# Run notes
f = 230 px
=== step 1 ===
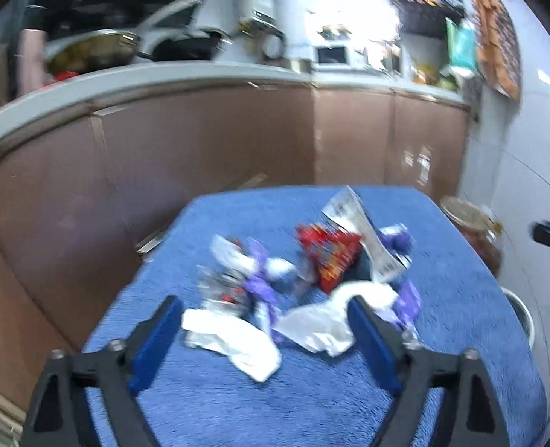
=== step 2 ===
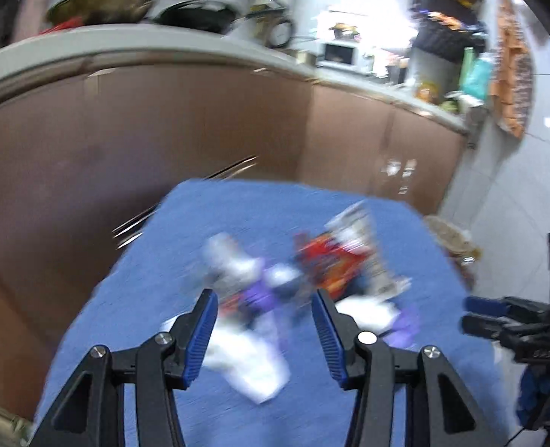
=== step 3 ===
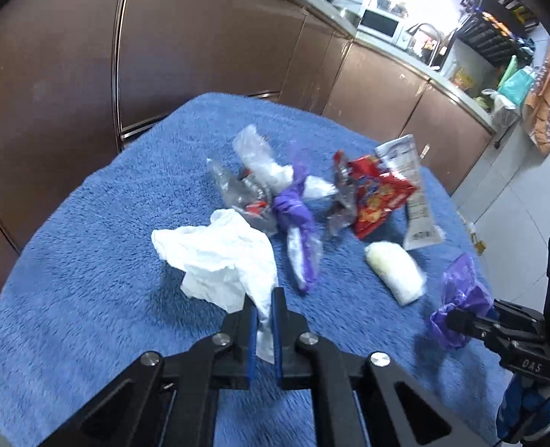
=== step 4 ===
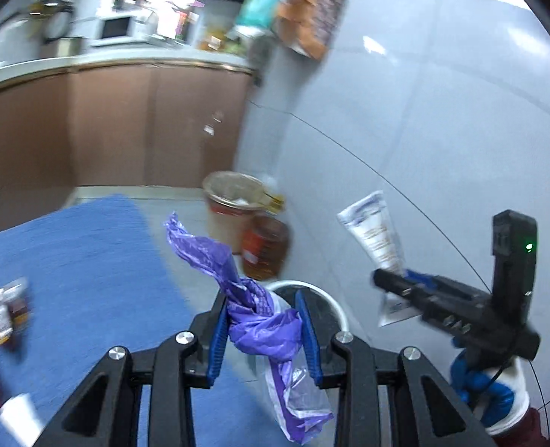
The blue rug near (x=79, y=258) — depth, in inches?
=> I'd say 9.6 inches.
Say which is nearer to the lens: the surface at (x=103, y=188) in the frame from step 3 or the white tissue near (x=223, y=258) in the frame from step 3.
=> The white tissue near (x=223, y=258) in the frame from step 3, by the look of it.
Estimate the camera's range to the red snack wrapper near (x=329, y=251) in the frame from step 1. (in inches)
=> The depth is 10.9 inches.
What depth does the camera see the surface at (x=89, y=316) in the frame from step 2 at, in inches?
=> Its depth is about 7.2 inches.
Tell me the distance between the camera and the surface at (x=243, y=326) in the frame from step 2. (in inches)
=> Looks like 7.9 inches.
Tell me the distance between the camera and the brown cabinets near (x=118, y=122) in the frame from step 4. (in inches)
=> Somewhere near 32.2 inches.
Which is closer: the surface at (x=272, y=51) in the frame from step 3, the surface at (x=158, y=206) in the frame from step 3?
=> The surface at (x=158, y=206) in the frame from step 3.
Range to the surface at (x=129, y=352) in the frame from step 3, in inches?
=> The camera is 4.0 inches from the surface at (x=129, y=352) in the frame from step 3.
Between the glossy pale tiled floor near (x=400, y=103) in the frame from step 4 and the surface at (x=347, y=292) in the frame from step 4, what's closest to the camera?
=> The glossy pale tiled floor near (x=400, y=103) in the frame from step 4.
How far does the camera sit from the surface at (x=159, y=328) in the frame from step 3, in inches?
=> Estimated at 4.7 inches.
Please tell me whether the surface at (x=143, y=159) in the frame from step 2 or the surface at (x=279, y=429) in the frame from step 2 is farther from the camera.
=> Probably the surface at (x=143, y=159) in the frame from step 2.
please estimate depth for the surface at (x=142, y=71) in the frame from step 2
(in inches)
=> Its depth is about 11.2 inches.
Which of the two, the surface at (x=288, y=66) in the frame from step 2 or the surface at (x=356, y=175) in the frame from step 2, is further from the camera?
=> I think the surface at (x=356, y=175) in the frame from step 2.
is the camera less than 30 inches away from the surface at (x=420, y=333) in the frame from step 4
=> yes
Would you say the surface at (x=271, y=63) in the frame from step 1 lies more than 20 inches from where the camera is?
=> yes
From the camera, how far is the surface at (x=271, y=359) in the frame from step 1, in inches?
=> Approximately 7.4 inches.
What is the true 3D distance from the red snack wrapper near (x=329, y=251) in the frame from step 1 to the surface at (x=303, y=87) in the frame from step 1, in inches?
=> That's roughly 41.5 inches.
